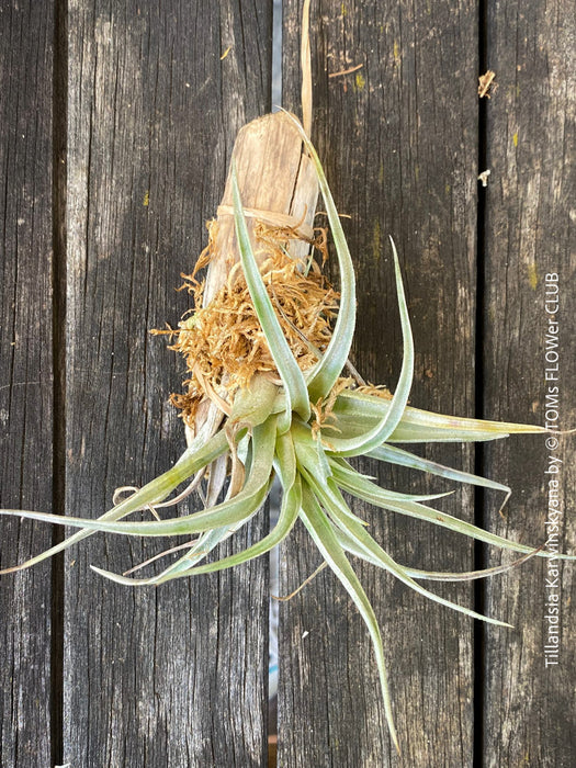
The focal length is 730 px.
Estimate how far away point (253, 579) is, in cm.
37.8
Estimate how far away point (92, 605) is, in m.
0.377
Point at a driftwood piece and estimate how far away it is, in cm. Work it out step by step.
Position in the image: (266, 191)
Endpoints: (206, 303), (290, 119)
Size in pixels = √((290 - 206)² + (303 - 119)²) = 202 px
Actual size ≈ 8.7 cm
Distance = focal length · actual size / size in pixels = 730 · 8.7 / 202 = 31.4 cm
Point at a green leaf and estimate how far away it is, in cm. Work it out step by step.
Position in the image: (348, 295)
Endpoints: (293, 115), (326, 396)
Size in pixels = √((326 - 293)² + (396 - 115)²) = 283 px
Actual size ≈ 10.6 cm
Distance = focal length · actual size / size in pixels = 730 · 10.6 / 283 = 27.3 cm
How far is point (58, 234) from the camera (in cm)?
38.0
